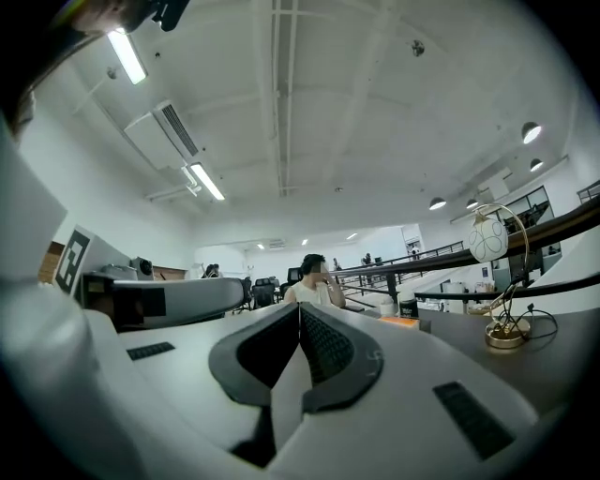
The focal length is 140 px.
Q: How far does the camera sit from the surface at (316, 157)?
A. 3.7 ft
B. 6.0 ft
C. 9.6 ft
A: C. 9.6 ft
Q: For this photo, is the surface at (357, 143) or the orange pack at (403, 322) closer to the camera?
A. the surface at (357, 143)
B. the orange pack at (403, 322)
A: B. the orange pack at (403, 322)
Q: Distance of the surface at (183, 243) relative to the orange pack at (403, 322)?
A. 32.2 ft
B. 15.6 ft
C. 7.6 ft
A: B. 15.6 ft
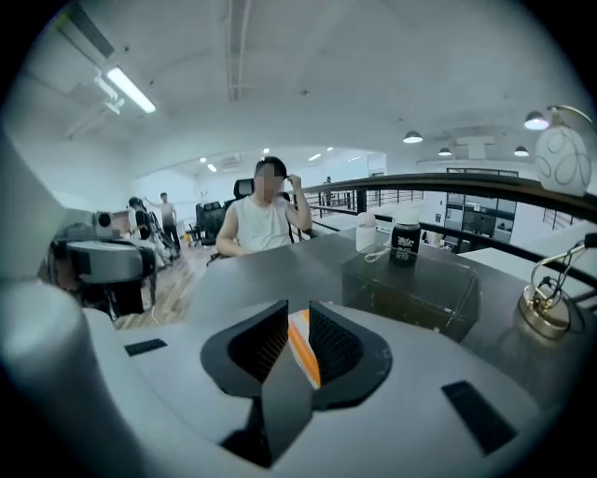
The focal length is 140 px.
Q: How far does the camera sit from the surface at (391, 157)?
A. 7.1 ft
B. 13.4 ft
A: B. 13.4 ft
Q: For this photo, is the surface at (328, 278) or the surface at (378, 118) closer to the camera?
A. the surface at (378, 118)
B. the surface at (328, 278)
A: B. the surface at (328, 278)
Q: Distance of the surface at (378, 118) relative to the surface at (402, 187)?
A. 67.0 ft
B. 6.6 ft
C. 31.0 ft
D. 14.3 ft
A: D. 14.3 ft
